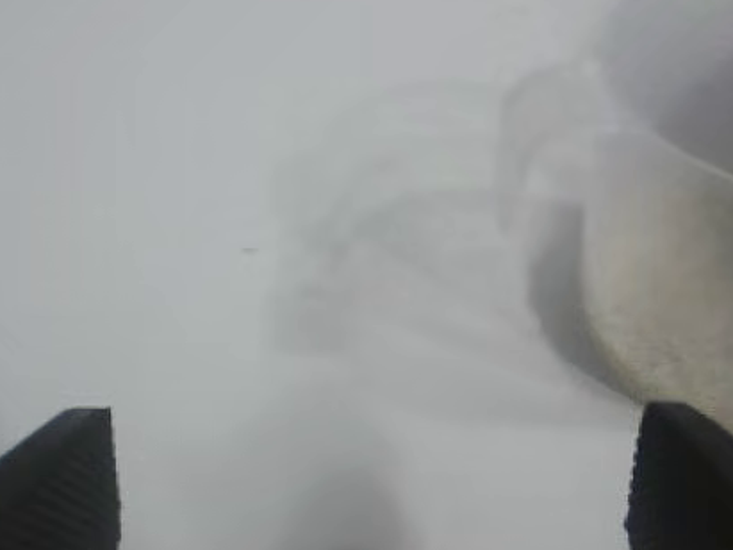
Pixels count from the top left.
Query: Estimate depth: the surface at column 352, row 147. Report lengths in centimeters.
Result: 26.1cm.
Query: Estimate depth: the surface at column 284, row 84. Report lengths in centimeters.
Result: 28.0cm.
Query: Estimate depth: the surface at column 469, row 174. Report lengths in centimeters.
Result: 25.0cm.
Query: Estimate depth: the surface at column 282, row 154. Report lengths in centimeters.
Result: 26.2cm.
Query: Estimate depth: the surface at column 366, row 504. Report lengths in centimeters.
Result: 19.3cm.
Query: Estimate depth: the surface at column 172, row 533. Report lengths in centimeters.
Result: 19.4cm.
